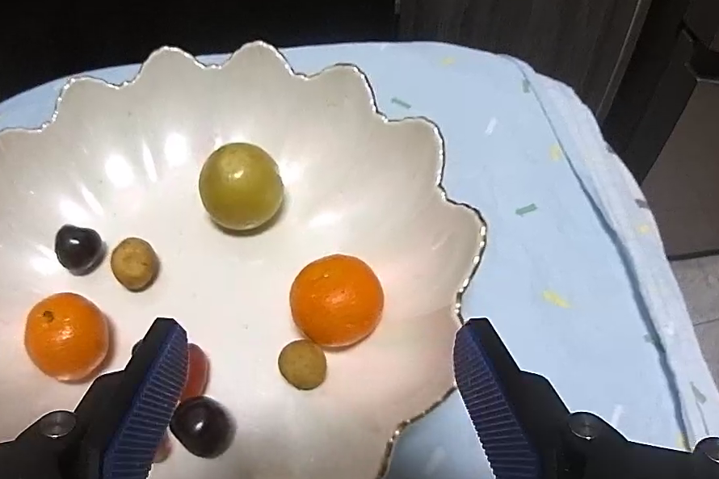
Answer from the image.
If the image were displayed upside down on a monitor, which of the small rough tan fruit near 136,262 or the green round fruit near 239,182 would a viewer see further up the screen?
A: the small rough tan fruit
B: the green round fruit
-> A
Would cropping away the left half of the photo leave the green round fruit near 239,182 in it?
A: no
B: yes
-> A
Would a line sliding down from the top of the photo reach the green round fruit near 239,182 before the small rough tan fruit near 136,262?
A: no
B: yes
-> B
